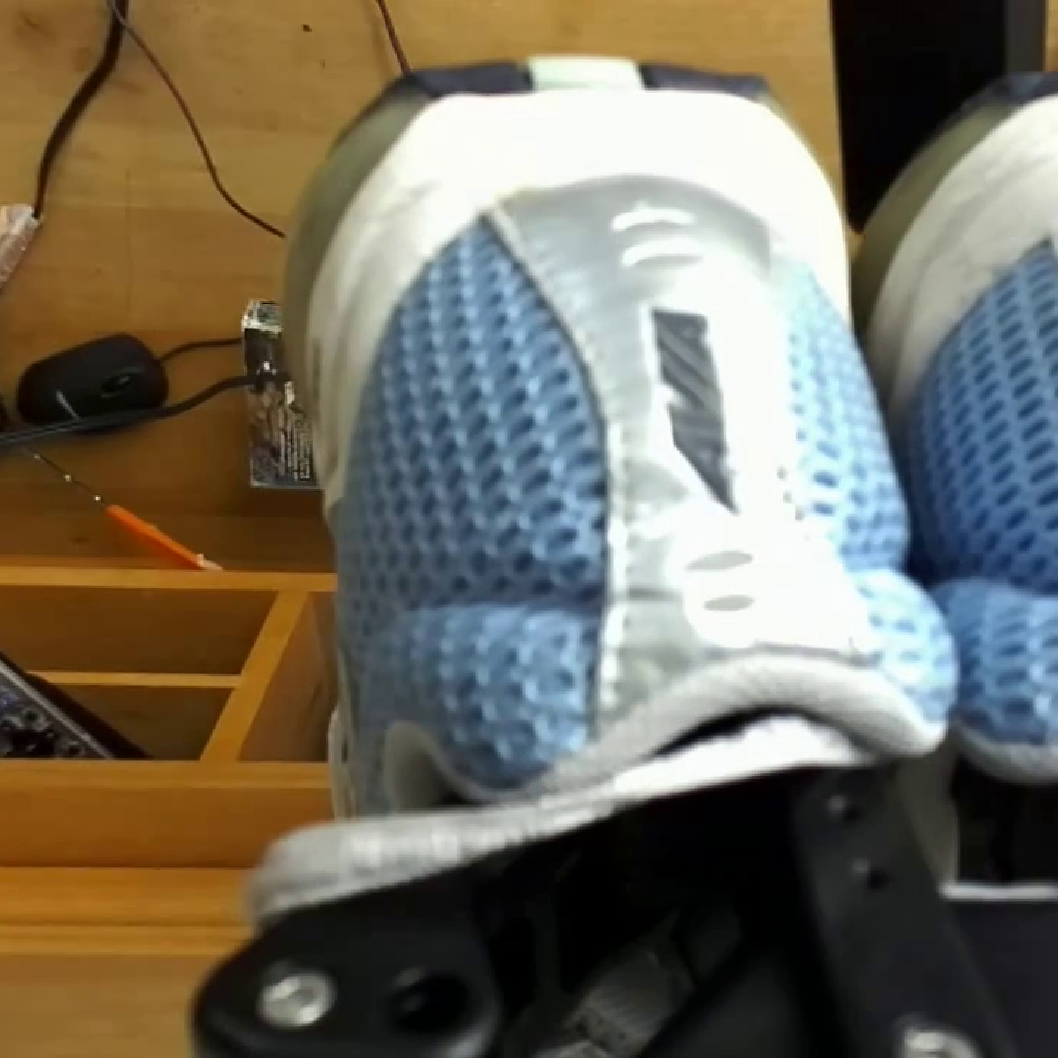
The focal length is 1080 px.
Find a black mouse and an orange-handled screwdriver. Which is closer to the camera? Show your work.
Black mouse: at (96, 379), depth ≈ 70.7 cm
Orange-handled screwdriver: at (141, 531), depth ≈ 79.2 cm
Depths: 70.7 < 79.2
Answer: black mouse
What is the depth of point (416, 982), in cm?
8.5
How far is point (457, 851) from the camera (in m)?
0.095
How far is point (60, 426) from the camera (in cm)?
73.8
